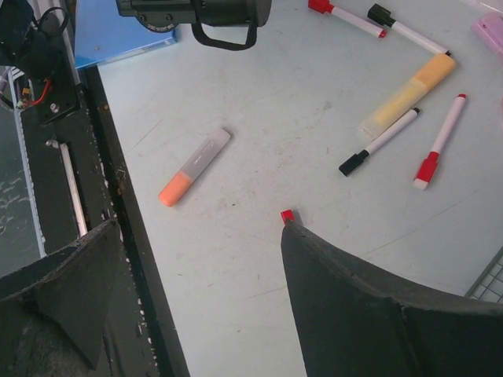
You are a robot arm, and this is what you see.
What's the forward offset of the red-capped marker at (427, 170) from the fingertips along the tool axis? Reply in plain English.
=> Estimated 14.9 centimeters.
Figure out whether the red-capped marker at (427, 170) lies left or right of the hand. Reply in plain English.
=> Right!
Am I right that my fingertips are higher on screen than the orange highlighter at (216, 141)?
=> No.
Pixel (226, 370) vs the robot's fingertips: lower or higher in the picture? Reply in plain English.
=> In the picture, pixel (226, 370) appears lower than the robot's fingertips.
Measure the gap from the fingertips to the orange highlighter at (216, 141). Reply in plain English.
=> 28.4 centimeters away.
